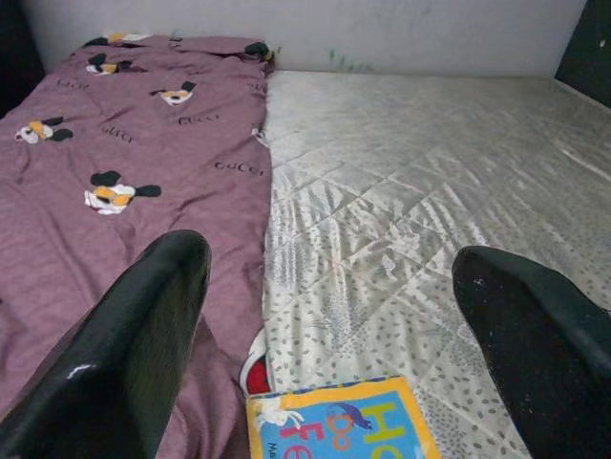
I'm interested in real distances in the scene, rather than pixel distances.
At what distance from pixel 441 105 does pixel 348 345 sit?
0.942m

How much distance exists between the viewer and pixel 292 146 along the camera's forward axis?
2.988 ft

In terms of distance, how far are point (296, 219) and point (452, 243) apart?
0.274 meters

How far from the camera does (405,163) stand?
0.880 m

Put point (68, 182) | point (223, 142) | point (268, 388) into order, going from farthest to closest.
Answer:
point (223, 142), point (68, 182), point (268, 388)

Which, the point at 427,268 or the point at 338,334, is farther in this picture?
the point at 427,268

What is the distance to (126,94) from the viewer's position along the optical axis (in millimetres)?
1021

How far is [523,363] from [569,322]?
16 mm

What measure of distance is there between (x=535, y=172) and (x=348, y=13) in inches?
32.01

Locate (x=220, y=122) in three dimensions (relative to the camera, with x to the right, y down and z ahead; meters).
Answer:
(-0.209, -0.250, 0.921)

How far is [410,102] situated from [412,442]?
1.016 metres

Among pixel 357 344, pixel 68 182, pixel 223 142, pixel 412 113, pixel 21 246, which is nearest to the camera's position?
pixel 357 344

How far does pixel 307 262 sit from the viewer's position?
608mm

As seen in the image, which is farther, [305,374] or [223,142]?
[223,142]

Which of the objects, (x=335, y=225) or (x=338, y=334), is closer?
(x=338, y=334)

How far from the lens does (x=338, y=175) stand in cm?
82.0

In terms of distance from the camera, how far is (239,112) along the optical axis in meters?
0.968

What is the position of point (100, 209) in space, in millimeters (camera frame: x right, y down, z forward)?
(-348, -31, 650)

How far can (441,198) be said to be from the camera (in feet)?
2.536

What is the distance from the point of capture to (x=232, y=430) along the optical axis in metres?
0.348

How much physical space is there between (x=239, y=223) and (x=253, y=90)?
23.35 inches

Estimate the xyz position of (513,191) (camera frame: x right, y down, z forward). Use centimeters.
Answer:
(43.2, -7.7, 81.4)

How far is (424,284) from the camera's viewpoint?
0.585m
